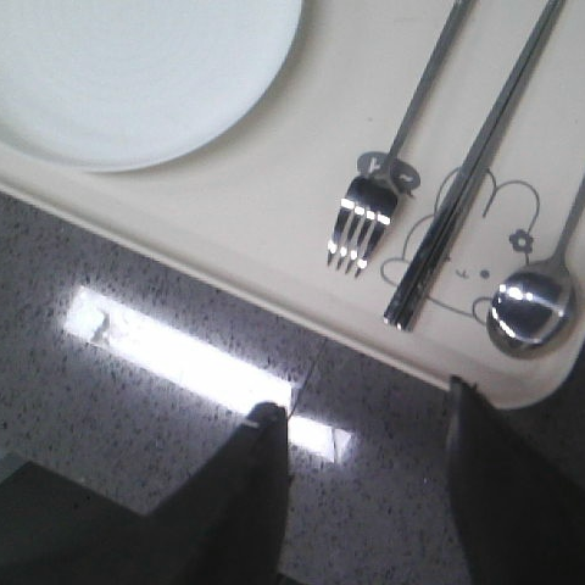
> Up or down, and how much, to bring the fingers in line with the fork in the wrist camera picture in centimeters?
up by 0.6 cm
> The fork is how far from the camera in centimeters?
roughly 28.1 cm
